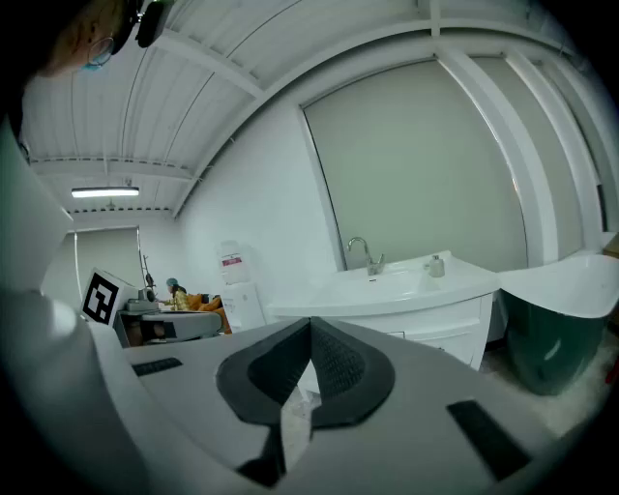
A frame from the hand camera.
Depth reading at the small pale bottle at (438, 265)? A rough figure will do.
Answer:
~0.5 m
Depth reading at the faucet at (372, 266)? A rough figure will do.
Answer:
~0.9 m
Depth reading at pixel (178, 291)? A rough figure will do.
Answer:
~1.7 m
Depth reading at pixel (246, 117)? A rough figure will do.
Answer:
~1.3 m
Depth reading at pixel (330, 282)? A rough figure will do.
Answer:
~1.0 m
